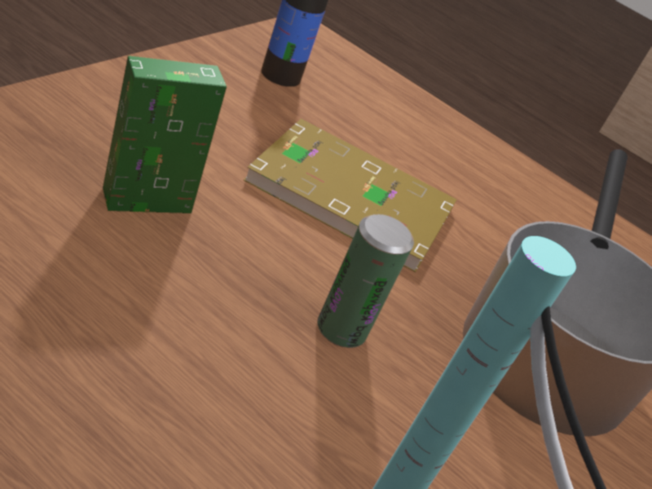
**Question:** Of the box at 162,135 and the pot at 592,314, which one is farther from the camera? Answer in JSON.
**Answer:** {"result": "pot"}

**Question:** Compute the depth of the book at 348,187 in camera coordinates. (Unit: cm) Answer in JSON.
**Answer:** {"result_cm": 100}

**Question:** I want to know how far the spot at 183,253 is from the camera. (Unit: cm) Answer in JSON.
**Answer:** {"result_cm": 85}

